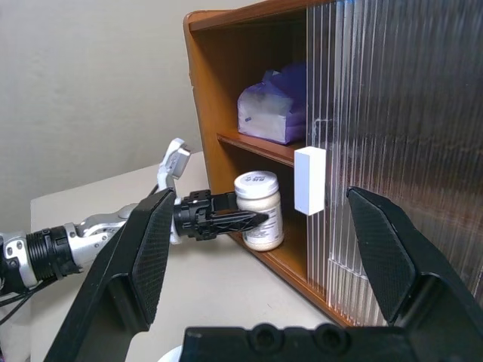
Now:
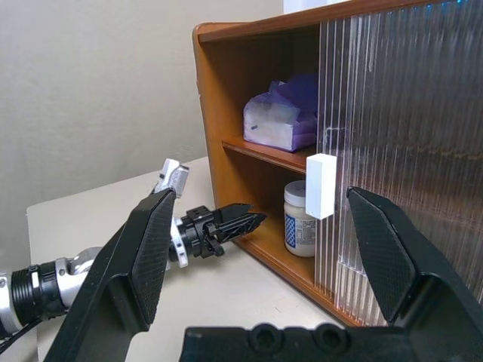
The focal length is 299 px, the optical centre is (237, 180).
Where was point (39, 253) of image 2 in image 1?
hidden
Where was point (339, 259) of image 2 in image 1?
[330, 256]
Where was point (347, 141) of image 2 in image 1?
[336, 133]
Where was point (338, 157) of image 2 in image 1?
[327, 150]
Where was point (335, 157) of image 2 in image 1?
[324, 150]
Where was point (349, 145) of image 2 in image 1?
[338, 137]
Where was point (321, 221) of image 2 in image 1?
[312, 216]
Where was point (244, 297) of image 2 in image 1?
[237, 292]
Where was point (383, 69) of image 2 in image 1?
[371, 55]
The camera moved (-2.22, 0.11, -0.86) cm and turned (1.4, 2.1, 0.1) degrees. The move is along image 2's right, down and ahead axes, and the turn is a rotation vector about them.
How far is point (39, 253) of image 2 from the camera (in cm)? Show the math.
Same point in image 1: hidden, so can't triangulate
Depth ≈ 49.3 cm
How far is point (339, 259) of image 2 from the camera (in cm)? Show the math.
Same point in image 1: (330, 256)
Lens distortion: small
Corrected for the turn = (330, 256) rotated by (-1.4, -2.1, -0.1) degrees = (319, 263)
Shift in x = 319 - 339 = -20 px
Pixels from centre = 319 - 237 = 82 px
Depth = (focal length * move right - pixels from centre * move ahead) / shift = (299 * (-2.22) - 82 * (-0.86)) / (-20) = (-663.78 - (-70.52)) / (-20) = -593.26 / (-20) = 29.7 cm
